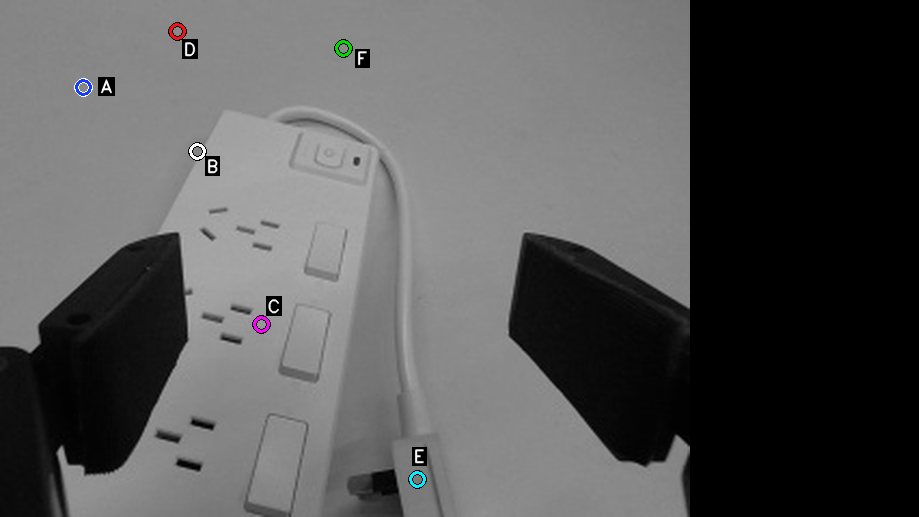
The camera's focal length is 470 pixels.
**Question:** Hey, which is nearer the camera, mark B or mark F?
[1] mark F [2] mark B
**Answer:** [2]

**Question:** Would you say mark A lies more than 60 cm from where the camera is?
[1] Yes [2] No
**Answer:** [2]

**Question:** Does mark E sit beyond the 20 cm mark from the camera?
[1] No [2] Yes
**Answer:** [1]

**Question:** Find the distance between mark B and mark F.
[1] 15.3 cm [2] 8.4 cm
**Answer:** [1]

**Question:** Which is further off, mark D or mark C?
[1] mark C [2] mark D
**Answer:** [2]

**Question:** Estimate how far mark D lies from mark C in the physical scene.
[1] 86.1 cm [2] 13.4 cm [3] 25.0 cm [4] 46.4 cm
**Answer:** [3]

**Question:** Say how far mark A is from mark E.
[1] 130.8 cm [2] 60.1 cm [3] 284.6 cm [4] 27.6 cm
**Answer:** [4]

